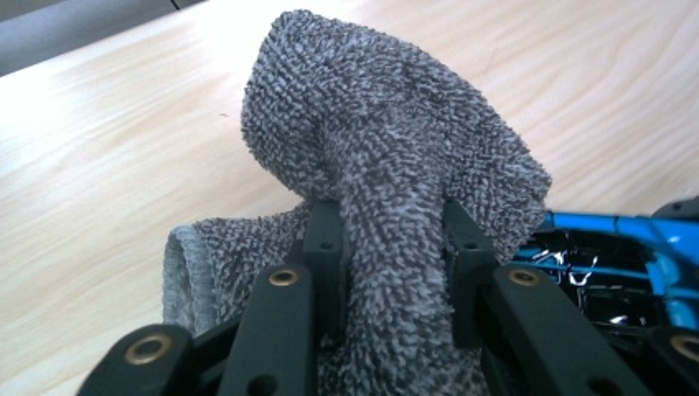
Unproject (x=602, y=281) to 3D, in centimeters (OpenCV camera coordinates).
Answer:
(9.4, 3.1, 13.2)

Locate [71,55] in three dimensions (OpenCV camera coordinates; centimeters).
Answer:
(-20.8, -10.7, 26.6)

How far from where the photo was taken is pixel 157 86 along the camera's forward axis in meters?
0.244

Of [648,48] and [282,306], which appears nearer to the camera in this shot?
[282,306]

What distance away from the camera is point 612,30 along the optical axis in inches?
9.78

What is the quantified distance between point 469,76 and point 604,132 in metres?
0.085

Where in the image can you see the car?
(602, 248)

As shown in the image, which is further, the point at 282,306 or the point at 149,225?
the point at 149,225

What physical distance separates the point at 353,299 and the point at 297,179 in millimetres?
40

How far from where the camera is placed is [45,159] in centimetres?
21.6

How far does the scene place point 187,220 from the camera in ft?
0.621

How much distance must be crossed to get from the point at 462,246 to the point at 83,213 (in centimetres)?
20.9

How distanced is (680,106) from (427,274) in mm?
238

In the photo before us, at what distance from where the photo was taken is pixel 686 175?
0.186 m

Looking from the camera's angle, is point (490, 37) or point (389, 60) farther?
point (490, 37)

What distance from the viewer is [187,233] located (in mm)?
105

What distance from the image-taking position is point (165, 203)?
0.195 meters

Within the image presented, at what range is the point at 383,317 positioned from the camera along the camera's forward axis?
0.068 meters

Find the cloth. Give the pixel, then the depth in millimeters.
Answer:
[388, 165], 82 millimeters
